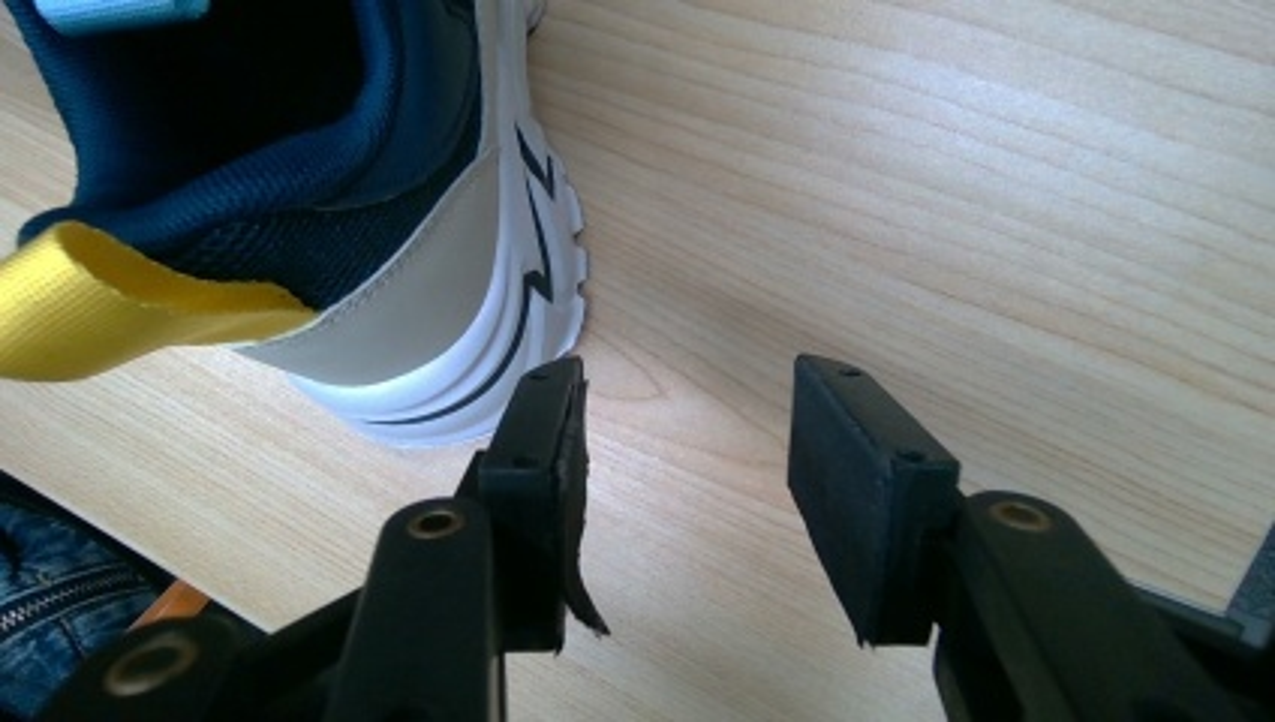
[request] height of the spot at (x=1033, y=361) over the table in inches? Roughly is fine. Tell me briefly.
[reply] It's 0 inches up.
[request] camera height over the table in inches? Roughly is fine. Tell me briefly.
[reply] The camera is at 7 inches.
